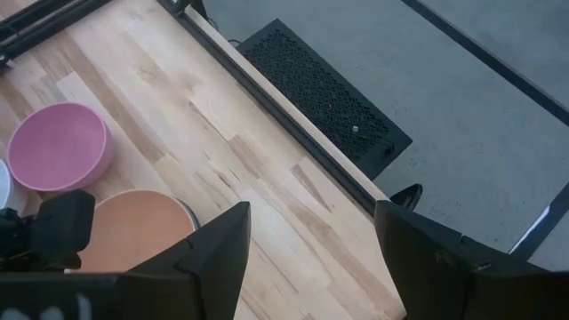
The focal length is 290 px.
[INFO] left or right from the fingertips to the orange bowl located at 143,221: left
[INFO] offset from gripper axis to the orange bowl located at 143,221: left 9.6in, down 7.9in
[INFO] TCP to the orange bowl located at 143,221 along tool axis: 12.1in
